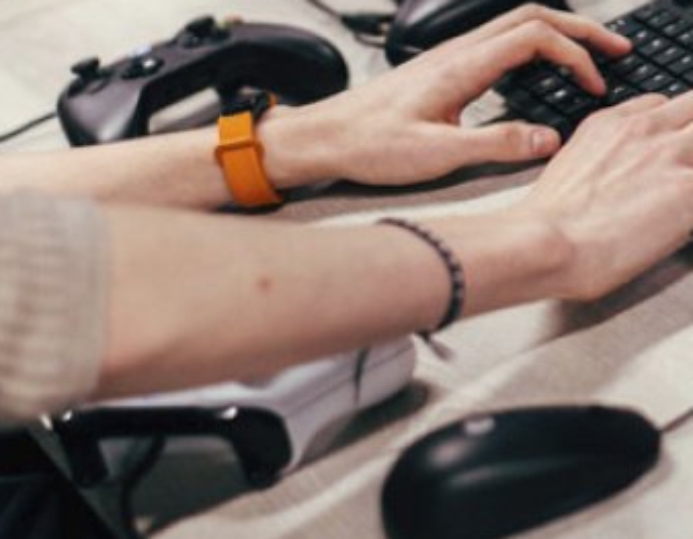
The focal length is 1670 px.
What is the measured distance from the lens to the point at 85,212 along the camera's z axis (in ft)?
2.47

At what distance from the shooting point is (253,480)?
79 cm

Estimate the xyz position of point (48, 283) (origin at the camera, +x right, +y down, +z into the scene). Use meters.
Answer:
(-0.13, 0.01, 0.72)

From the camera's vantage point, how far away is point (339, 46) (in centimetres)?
113

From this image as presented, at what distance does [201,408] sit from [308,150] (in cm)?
23

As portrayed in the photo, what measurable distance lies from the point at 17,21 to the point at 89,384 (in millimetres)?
615

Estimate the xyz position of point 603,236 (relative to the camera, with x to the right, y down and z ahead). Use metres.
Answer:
(0.13, -0.02, 0.83)

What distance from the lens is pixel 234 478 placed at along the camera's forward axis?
2.61 ft

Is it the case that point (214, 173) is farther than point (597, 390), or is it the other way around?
point (214, 173)

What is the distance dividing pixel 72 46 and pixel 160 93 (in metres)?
0.19

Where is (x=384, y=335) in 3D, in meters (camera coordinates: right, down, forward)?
(0.02, 0.03, 0.79)

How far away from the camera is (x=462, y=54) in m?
0.98

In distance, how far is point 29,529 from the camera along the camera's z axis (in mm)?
1042

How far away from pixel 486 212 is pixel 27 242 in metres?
0.26

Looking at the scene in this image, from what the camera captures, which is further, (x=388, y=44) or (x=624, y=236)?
(x=388, y=44)

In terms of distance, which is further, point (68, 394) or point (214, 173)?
point (214, 173)

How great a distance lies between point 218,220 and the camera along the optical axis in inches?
31.0

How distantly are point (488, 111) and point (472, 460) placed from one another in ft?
1.16

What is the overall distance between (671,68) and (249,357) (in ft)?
1.16

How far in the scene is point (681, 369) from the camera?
2.62ft

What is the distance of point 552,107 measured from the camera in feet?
3.21
